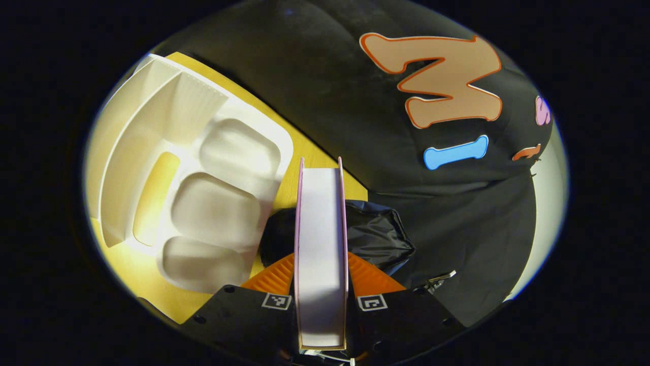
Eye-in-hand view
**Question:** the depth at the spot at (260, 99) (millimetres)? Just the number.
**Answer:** 336

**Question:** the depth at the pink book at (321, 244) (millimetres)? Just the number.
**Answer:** 104

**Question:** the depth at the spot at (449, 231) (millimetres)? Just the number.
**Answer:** 683

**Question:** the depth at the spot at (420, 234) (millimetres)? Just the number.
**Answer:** 756

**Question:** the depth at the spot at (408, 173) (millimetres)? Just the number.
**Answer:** 592

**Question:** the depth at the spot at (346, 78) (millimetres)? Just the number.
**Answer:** 252

